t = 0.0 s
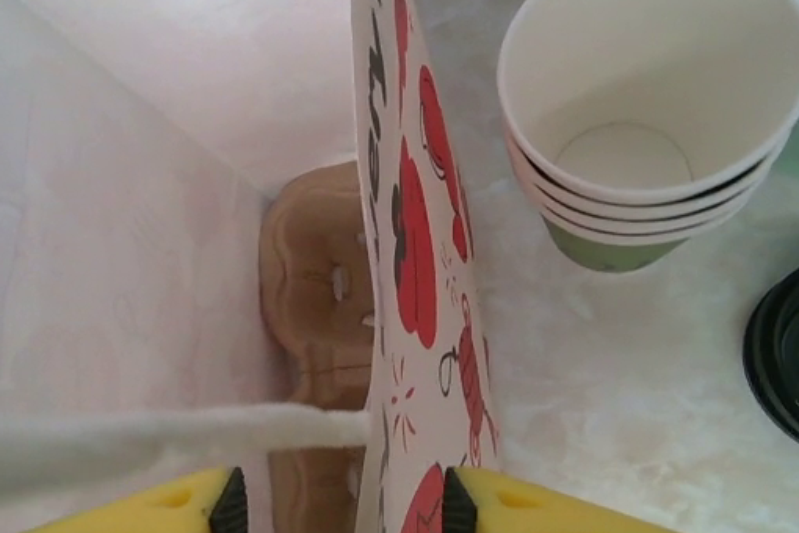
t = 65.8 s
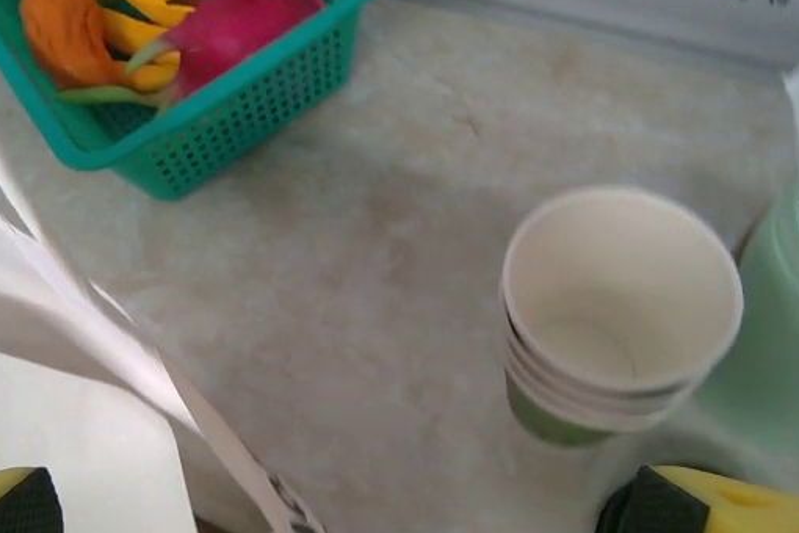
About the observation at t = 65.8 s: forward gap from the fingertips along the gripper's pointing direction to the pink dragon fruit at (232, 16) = 404 mm
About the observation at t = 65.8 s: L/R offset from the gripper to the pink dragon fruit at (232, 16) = 77 mm to the left
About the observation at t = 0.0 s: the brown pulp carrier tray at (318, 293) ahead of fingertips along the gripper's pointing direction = 215 mm
